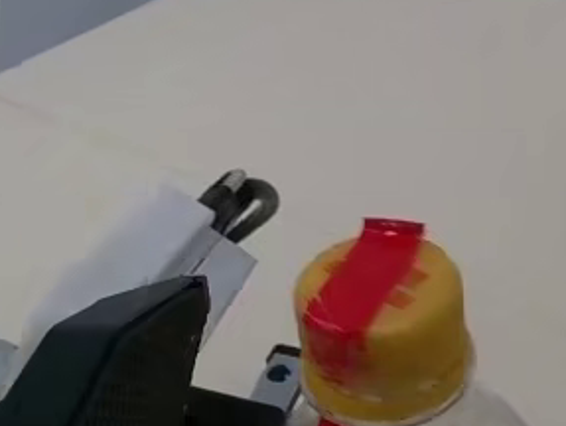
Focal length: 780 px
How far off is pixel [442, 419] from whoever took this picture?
About 0.134 m.
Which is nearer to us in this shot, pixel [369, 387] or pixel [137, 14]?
Pixel [369, 387].
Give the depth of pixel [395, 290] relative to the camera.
About 0.123 m.
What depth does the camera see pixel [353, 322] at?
About 0.119 m.
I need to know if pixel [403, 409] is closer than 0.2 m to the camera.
Yes.
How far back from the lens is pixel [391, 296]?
About 0.122 m.
